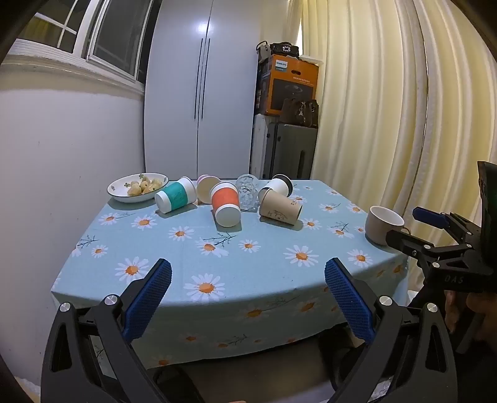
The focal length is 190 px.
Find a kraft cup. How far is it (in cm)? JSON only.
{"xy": [280, 208], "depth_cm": 42.7}
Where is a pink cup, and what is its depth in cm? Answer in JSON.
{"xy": [207, 188], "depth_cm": 49.5}
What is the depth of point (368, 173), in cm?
101.2
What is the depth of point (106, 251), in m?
0.290
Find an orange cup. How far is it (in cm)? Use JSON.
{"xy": [226, 203], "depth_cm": 40.0}
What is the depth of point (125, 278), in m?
0.246
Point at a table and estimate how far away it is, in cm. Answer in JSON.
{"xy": [236, 267], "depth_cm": 30.9}
